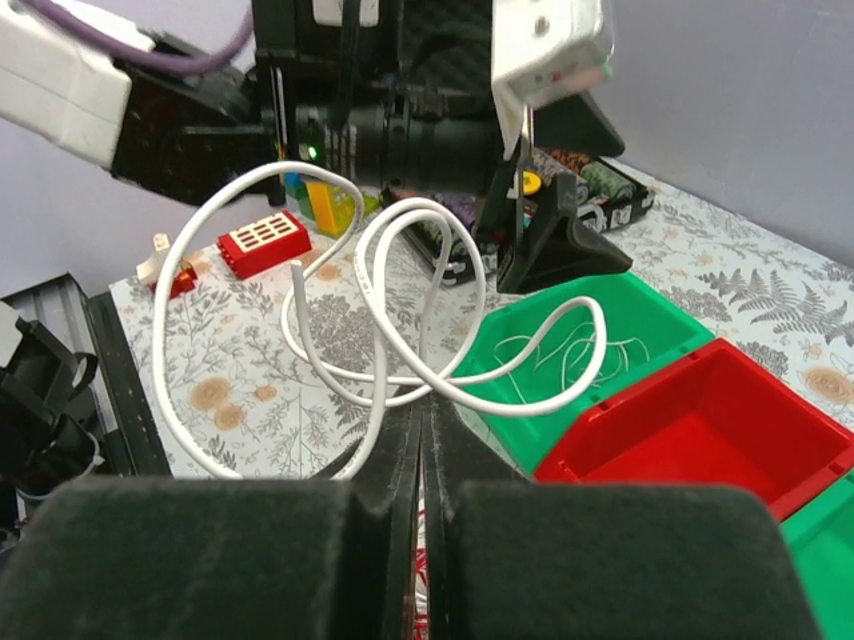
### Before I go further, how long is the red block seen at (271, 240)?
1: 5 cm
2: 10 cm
2: 10 cm

